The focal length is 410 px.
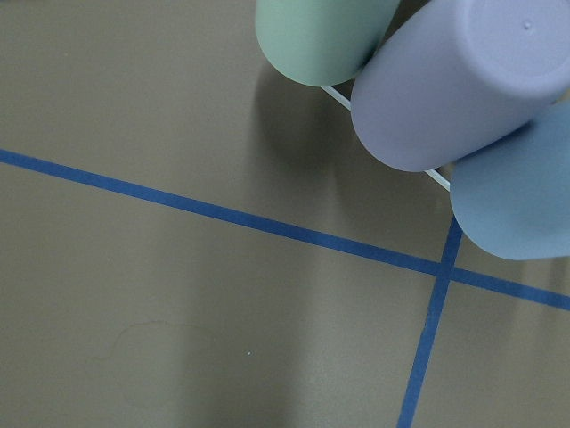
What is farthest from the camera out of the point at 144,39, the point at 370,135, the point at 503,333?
the point at 144,39

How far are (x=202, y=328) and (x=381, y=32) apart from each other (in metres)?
0.237

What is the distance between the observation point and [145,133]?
1.048 feet

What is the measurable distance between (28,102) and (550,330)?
43.4 cm

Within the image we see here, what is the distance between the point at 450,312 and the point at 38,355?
0.320m

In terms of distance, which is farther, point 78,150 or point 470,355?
point 78,150

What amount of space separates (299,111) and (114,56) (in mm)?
153

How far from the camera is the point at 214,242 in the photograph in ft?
1.032

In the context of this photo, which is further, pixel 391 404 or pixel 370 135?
pixel 391 404

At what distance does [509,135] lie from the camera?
195mm

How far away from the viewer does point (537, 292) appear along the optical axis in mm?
297

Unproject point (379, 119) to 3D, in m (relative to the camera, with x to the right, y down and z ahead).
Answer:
(0.049, -0.048, 0.212)

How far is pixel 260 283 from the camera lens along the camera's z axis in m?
0.312

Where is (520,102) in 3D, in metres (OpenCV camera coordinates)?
(0.087, -0.041, 0.152)

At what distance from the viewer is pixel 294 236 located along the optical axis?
31.0cm

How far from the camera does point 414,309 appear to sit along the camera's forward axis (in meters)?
0.303

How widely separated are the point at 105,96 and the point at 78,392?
0.233m

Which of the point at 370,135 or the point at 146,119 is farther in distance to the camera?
the point at 146,119

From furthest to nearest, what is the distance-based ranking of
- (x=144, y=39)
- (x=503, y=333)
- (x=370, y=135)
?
(x=144, y=39)
(x=503, y=333)
(x=370, y=135)

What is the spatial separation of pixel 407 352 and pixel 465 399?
5.3 centimetres

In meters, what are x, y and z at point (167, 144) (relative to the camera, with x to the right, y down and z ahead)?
(-0.091, -0.052, 0.318)

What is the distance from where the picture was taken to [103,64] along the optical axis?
0.323 m

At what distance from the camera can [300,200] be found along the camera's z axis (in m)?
0.310
